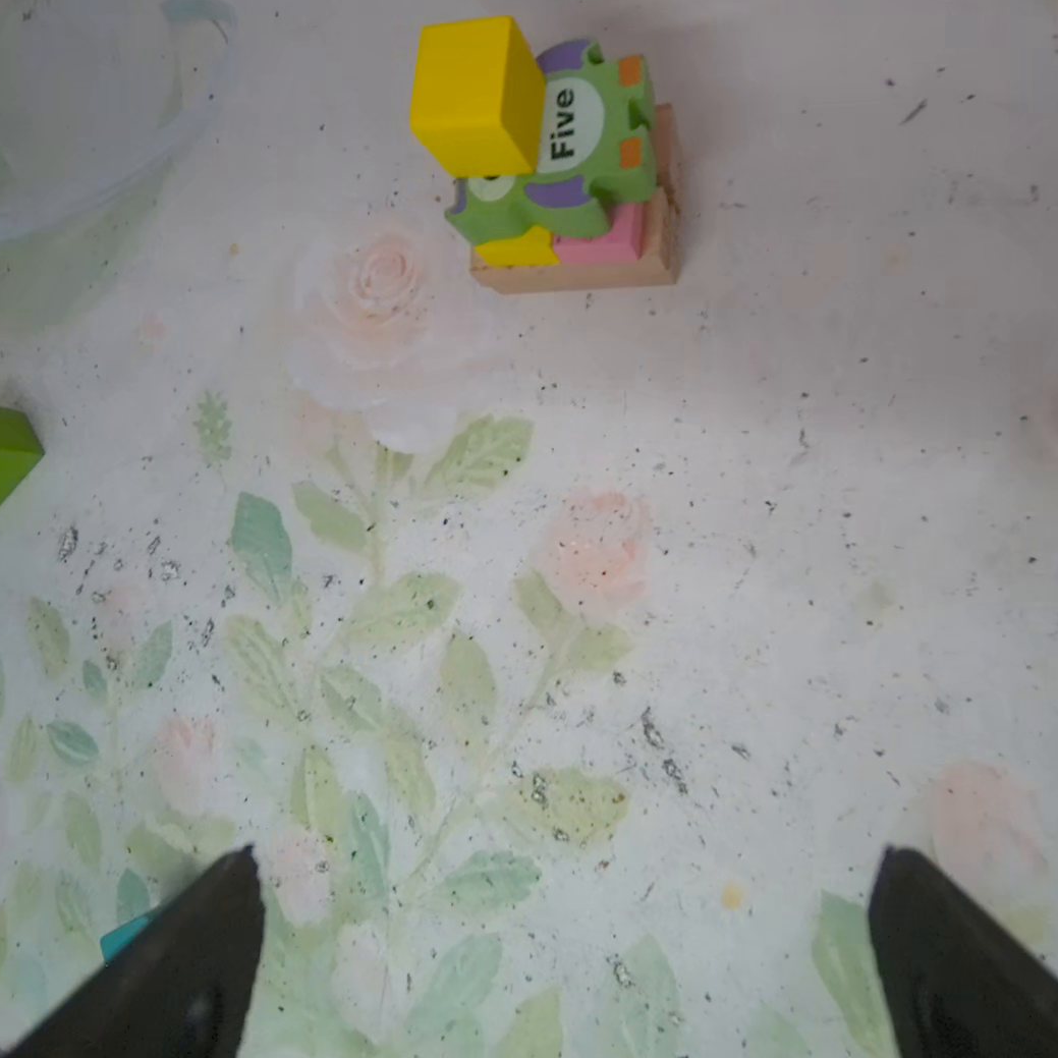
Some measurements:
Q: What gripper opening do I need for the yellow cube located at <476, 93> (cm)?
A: 4.1 cm
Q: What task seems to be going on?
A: Toy blocks seem to be getting stacked on a floral surface.
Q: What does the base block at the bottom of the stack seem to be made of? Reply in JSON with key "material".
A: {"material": "wood"}
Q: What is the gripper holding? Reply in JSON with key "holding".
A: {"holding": null}
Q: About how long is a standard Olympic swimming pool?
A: An Olympic swimming pool is 50 metres long.
